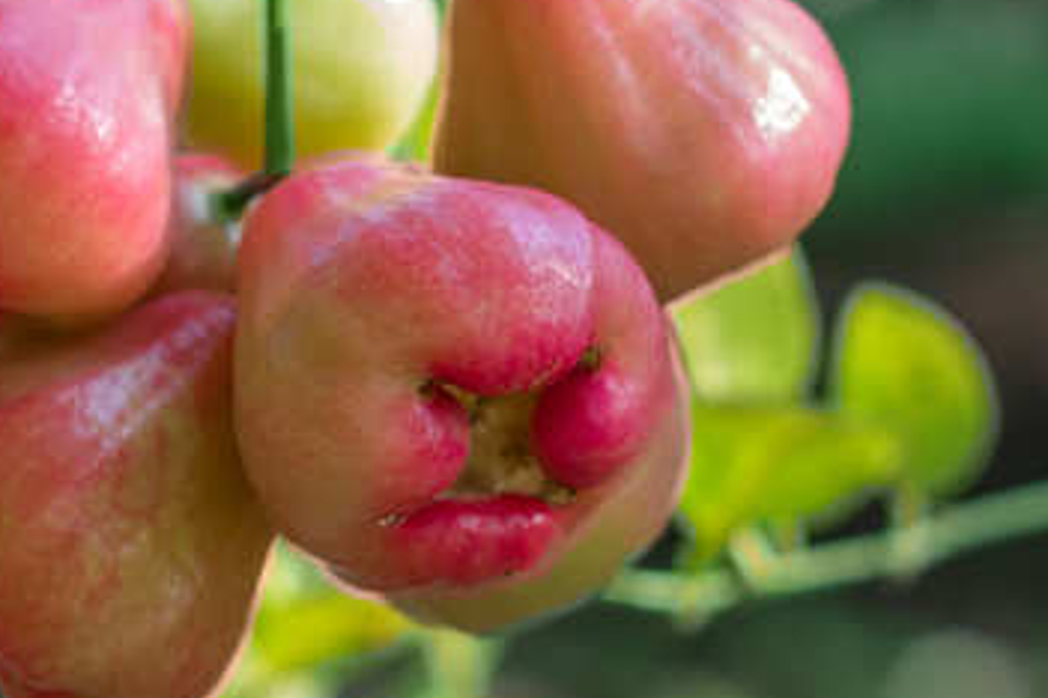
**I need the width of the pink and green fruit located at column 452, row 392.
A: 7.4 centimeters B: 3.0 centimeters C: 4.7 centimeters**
C

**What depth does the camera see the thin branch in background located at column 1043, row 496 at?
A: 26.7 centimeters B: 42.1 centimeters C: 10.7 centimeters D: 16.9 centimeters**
B

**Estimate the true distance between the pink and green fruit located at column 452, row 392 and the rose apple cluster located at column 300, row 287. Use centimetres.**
1.7 centimeters

